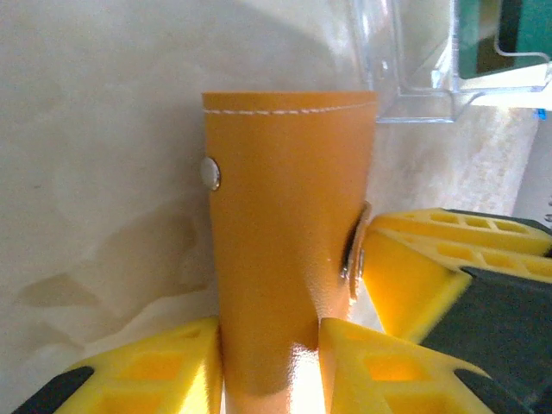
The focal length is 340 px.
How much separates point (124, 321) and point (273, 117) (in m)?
0.061

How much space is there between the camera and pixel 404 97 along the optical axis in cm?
15.2

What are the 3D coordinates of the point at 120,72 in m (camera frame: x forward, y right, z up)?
(0.068, -0.030, 0.028)

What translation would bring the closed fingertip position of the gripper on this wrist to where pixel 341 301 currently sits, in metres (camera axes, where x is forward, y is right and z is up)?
(0.010, 0.021, 0.006)

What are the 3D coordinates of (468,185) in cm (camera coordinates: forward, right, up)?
(28.4, 16.7, 2.1)

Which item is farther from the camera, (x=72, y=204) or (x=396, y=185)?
(x=396, y=185)

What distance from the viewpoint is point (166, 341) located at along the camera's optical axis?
7.4 cm

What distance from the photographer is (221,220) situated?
0.241 ft

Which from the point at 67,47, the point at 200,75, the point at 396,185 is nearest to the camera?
the point at 67,47

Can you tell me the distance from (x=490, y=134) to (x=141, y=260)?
318 mm

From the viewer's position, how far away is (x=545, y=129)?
49.9 centimetres

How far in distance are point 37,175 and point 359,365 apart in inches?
2.77

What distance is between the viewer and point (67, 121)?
0.207 feet

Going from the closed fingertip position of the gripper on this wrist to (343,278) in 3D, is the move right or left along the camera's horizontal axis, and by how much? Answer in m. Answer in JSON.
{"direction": "right", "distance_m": 0.021}

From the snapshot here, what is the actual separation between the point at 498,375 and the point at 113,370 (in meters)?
0.100

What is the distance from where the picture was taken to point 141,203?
0.256 feet

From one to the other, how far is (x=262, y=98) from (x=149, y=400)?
57 mm

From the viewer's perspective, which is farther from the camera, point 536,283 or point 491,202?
point 491,202

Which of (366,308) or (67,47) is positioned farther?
(366,308)

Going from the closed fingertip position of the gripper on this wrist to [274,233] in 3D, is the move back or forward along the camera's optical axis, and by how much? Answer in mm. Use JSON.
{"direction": "back", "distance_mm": 22}

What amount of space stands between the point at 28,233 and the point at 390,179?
0.152m

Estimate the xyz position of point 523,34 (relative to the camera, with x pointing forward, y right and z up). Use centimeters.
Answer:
(11.7, 8.8, 6.1)

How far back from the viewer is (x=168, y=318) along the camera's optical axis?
0.092 meters

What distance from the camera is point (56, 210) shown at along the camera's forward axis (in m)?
0.066

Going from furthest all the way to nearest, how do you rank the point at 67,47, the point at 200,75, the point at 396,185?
the point at 396,185
the point at 200,75
the point at 67,47

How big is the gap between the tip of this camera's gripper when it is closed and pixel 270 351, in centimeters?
1.1

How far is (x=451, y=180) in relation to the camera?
0.246 metres
